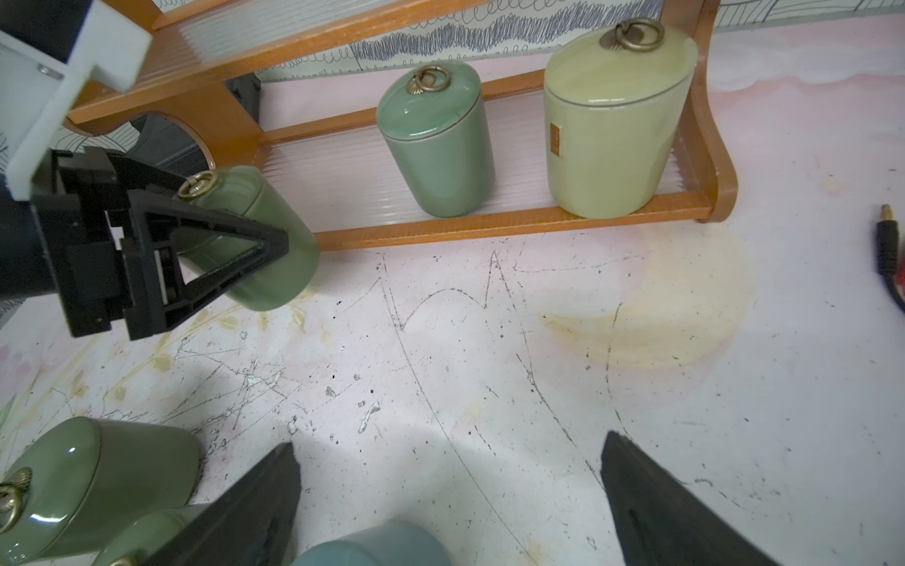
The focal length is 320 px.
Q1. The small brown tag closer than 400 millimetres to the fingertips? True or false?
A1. true

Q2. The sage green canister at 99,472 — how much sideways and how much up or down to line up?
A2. 221 millimetres to the left, then 105 millimetres down

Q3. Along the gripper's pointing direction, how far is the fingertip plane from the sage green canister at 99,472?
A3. around 63 millimetres

